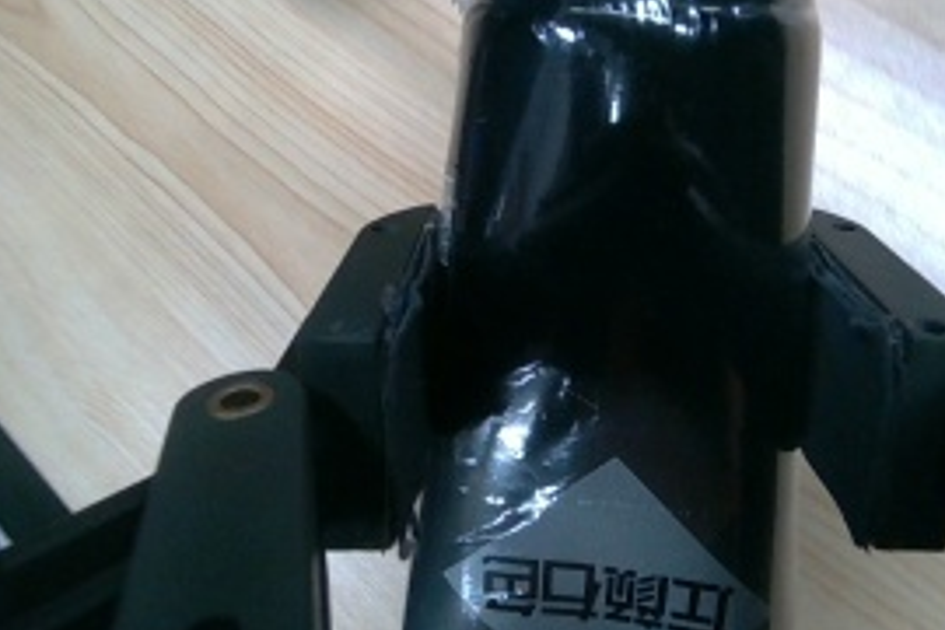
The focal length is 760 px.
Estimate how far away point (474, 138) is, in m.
0.081
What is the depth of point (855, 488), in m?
0.077
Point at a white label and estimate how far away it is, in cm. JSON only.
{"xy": [600, 575], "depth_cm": 7.4}
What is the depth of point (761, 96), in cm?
7.7
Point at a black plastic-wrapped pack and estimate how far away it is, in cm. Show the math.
Location: (617, 369)
Edges: (447, 206), (800, 235)
Apparent size = √((800 − 447)² + (235 − 206)²) = 354 px
True size ≈ 3.8 cm
Distance = focal length × true size / apparent size = 760 × 3.8 / 354 = 8.2 cm
